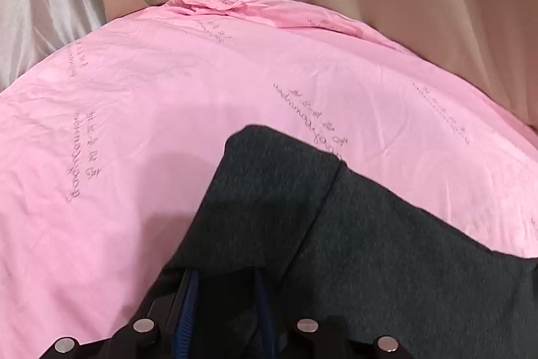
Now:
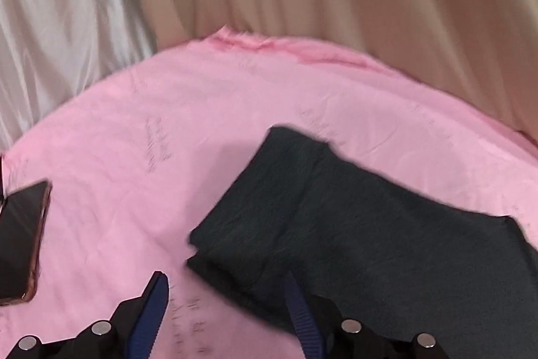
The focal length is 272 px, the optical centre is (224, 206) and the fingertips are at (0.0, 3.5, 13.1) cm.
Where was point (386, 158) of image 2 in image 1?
[401, 163]
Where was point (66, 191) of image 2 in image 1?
out of view
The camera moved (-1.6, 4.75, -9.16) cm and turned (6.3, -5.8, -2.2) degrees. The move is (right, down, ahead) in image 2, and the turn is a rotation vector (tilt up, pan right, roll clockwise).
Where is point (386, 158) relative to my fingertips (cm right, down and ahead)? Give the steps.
Match in image 1: (401, 163)
Lens distortion: significant, but it mostly cancels in the depth
Corrected for the turn = (401, 163) rotated by (-6.3, 5.8, 2.2) degrees = (442, 199)
Disparity in x = 442 - 386 = 56 px
Pixels from centre = 442 - 224 = 218 px
Depth = (focal length * move right - pixels from centre * move ahead) / disparity = (272 * (-1.6) - 218 * (-9.16)) / 56 = (-435.2 - (-1996.88)) / 56 = 1561.68 / 56 = 27.9 cm
Right of the camera ≈ 19.4 cm
Down from the camera ≈ -5.7 cm
Offset = (right, down, depth) - fingertips = (19.4, -5.7, 27.9) - (0.0, 3.5, 13.1) = (19.4, -9.2, 14.8) cm
Would the fingertips close on that exact spot? no
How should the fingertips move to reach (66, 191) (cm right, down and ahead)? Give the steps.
Match in image 1: out of view, so can't triangulate
Depth by eye ≈ 28.2 cm
Right of the camera ≈ -18.8 cm
Down from the camera ≈ -1.9 cm
Offset = (right, down, depth) - fingertips = (-18.8, -1.9, 28.2) - (0.0, 3.5, 13.1) = (-18.8, -5.4, 15.1) cm
Would the fingertips close on that exact spot? no
